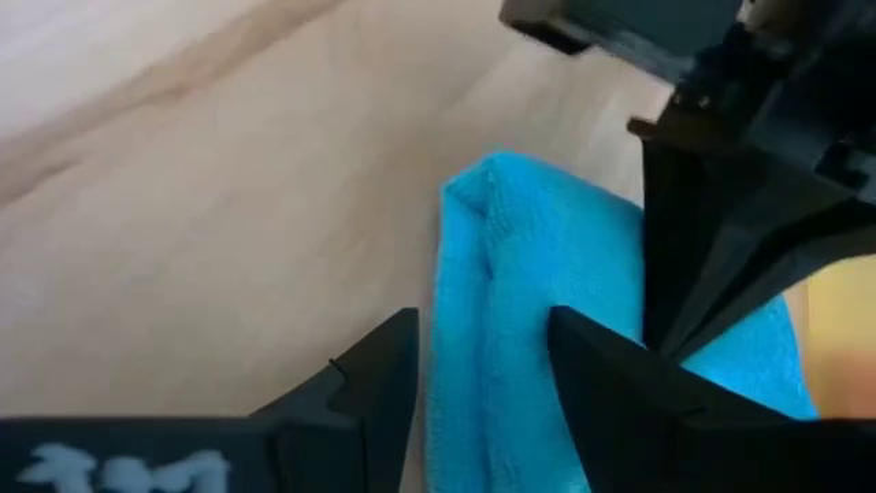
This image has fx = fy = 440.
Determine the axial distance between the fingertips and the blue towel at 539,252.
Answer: 0.6 in
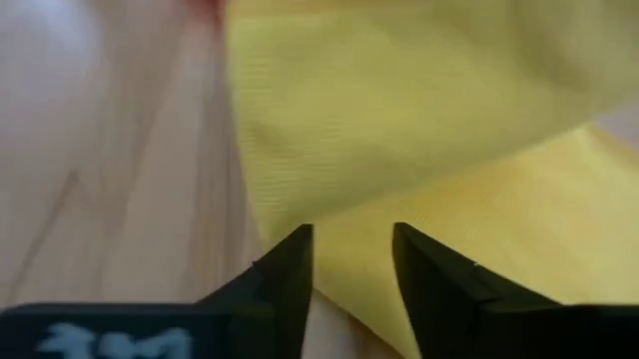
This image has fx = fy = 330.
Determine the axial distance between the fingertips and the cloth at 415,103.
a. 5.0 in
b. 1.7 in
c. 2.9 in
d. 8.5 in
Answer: c.
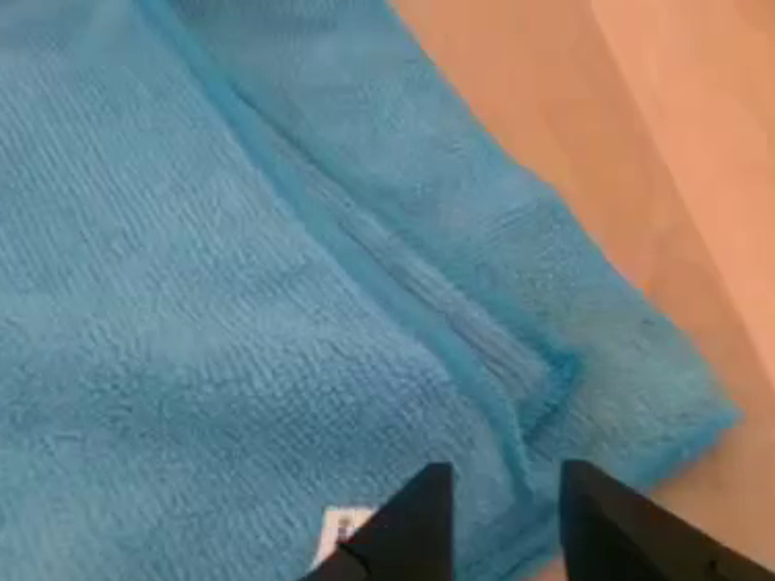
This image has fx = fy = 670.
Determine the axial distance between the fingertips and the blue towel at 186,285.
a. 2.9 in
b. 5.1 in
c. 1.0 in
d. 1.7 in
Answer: d.
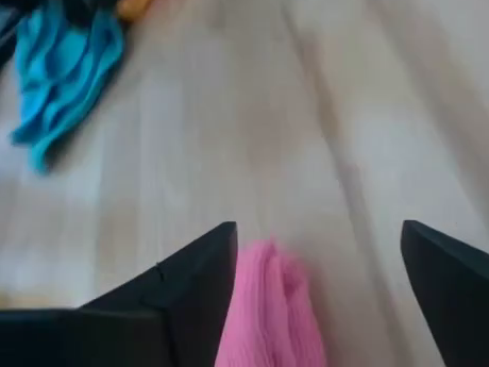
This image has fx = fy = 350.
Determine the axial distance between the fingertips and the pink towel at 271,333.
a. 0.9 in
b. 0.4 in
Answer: b.
